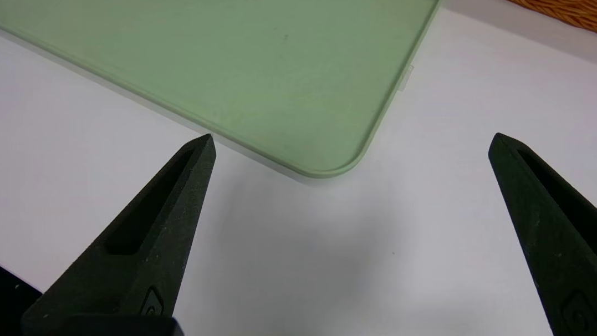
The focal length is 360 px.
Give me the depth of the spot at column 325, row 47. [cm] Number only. 31.3
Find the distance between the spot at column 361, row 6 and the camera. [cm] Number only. 33.4
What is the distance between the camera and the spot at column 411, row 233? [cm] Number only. 24.4
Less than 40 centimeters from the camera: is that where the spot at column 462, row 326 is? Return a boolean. true
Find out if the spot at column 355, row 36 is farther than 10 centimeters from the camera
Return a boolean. true
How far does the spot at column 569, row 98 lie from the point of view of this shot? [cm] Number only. 28.9
